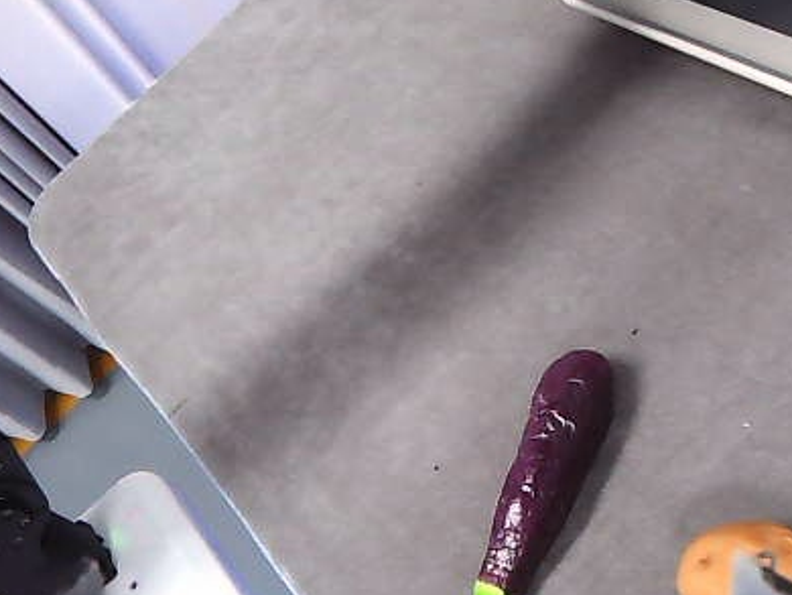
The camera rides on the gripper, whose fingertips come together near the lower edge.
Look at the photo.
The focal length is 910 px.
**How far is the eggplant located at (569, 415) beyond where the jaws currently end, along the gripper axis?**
Approximately 34.4 cm.

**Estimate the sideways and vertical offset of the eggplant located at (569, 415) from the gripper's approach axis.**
Right: 7.6 cm; down: 11.1 cm.

